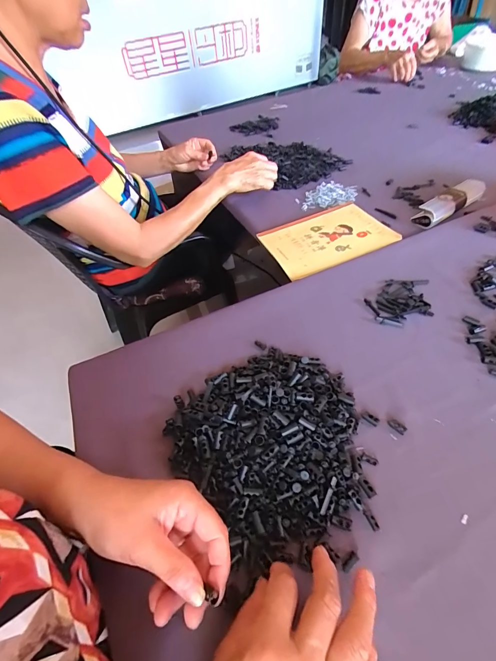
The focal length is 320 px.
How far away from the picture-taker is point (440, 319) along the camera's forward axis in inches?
17.05

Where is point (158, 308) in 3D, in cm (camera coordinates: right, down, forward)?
(-23.0, -5.6, 82.6)

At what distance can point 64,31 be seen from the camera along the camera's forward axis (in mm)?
521

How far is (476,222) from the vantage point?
57.2 centimetres

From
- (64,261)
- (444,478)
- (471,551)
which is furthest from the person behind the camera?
(64,261)

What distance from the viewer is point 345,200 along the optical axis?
2.225 feet

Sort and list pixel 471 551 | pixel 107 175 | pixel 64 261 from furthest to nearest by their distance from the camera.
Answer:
1. pixel 64 261
2. pixel 107 175
3. pixel 471 551

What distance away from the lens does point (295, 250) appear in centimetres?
56.1

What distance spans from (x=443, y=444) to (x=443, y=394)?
0.192 feet

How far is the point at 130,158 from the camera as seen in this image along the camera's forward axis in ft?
2.706

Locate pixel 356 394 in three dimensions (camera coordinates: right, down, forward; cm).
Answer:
(12.6, 7.5, 37.4)

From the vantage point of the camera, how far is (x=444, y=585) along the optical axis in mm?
263

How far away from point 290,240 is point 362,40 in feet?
4.346

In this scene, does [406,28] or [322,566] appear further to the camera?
[406,28]

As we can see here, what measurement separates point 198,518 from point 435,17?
2070mm

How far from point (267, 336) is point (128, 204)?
47.9 cm

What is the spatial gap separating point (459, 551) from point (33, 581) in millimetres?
322

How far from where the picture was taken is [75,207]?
51.1cm

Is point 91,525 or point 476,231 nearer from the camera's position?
point 91,525

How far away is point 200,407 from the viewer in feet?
1.165

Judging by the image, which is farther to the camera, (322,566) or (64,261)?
(64,261)

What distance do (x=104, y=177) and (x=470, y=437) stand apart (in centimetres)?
70.9

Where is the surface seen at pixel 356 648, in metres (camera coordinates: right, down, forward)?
(0.066, 0.194, 0.196)
